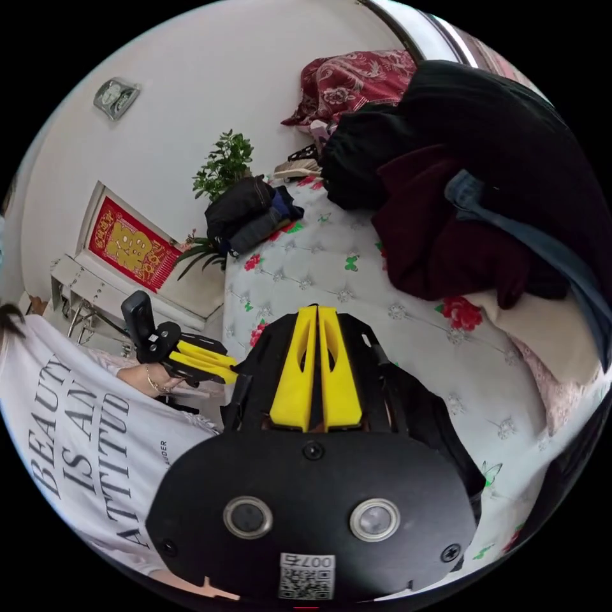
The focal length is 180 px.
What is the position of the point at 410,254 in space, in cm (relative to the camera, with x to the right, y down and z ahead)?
(20.6, -11.5, 30.8)

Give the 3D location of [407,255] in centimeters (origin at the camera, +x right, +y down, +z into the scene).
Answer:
(20.0, -11.2, 31.2)

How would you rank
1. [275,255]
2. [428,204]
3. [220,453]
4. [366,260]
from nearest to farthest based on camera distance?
[220,453] < [428,204] < [366,260] < [275,255]

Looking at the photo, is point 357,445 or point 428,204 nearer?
point 357,445

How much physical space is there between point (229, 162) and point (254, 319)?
928 millimetres

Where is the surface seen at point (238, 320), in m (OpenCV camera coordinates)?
(-0.197, 0.023, 0.484)

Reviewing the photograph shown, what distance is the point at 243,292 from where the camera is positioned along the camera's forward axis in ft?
1.74

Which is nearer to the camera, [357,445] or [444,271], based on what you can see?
[357,445]

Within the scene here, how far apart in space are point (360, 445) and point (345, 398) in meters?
0.02

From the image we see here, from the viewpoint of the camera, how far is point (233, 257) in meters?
0.68

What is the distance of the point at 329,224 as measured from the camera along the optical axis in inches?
19.03

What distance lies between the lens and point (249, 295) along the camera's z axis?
0.51m

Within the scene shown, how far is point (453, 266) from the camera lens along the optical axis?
0.25 meters

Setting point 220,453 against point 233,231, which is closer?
point 220,453

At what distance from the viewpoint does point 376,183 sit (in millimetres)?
356

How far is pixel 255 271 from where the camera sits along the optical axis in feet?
1.80

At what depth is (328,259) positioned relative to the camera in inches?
16.70

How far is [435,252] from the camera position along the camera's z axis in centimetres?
27.4

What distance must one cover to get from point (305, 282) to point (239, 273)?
0.30 metres

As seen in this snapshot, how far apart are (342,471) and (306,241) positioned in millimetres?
525

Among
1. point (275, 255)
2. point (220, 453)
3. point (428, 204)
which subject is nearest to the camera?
point (220, 453)

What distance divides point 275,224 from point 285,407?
617mm

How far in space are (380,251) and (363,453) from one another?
395 millimetres
